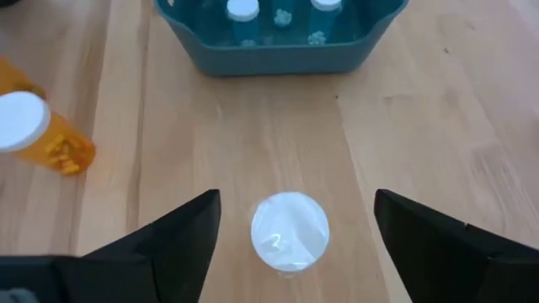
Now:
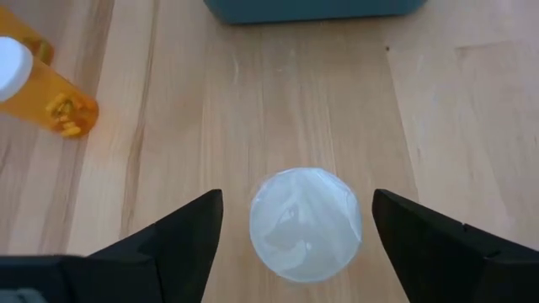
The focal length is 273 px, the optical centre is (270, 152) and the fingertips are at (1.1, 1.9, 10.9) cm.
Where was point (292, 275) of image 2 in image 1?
[285, 267]
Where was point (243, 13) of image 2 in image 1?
[225, 69]
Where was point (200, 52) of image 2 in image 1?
[186, 99]
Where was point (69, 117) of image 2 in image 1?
[69, 156]
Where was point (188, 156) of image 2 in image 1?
[183, 187]
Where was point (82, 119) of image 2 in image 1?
[81, 157]
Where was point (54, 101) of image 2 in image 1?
[53, 142]
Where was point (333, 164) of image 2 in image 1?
[302, 188]
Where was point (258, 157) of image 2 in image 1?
[243, 185]
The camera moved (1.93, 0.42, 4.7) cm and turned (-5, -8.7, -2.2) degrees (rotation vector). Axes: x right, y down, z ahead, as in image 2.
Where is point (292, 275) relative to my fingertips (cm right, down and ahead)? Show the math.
In image 1: (285, 267)
Lens distortion: small
Without the rotation = (285, 267) rotated by (5, 8.7, 2.2) degrees = (322, 243)
Shift in y = 243 - 275 = -32 px
Pixels from centre = 243 - 152 = 91 px
Depth = (focal length * move down - pixels from centre * move ahead) / shift = (273 * 0.42 - 91 * 4.7) / (-32) = (114.66 - 427.7) / (-32) = -313.04 / (-32) = 9.8 cm
Right of the camera = (x - centre x) * depth / focal length = (292 - 270) * 9.8 / 273 = 0.8 cm
Down from the camera = (y - centre y) * depth / focal length = (275 - 152) * 9.8 / 273 = 4.4 cm
Offset = (right, down, depth) - fingertips = (0.8, 4.4, 9.8) - (1.1, 1.9, 10.9) = (-0.3, 2.5, -1.1) cm
Between the fingers? no
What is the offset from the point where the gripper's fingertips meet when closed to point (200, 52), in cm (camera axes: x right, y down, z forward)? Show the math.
In image 1: (186, 99)
Lens distortion: small
Without the rotation = (186, 99) rotated by (5, 8.7, 2.2) degrees = (231, 74)
Shift in x = 231 - 200 = 31 px
Pixels from centre = 231 - 270 = -39 px
Depth = (focal length * move right - pixels from centre * move ahead) / shift = (273 * 1.93 - (-39) * 4.7) / 31 = (526.89 - (-183.3)) / 31 = 710.19 / 31 = 22.9 cm
Right of the camera ~ -6.0 cm
Down from the camera ~ -8.5 cm
Offset = (right, down, depth) - fingertips = (-6.0, -8.5, 22.9) - (1.1, 1.9, 10.9) = (-7.1, -10.4, 12.0) cm
Between the fingers? no
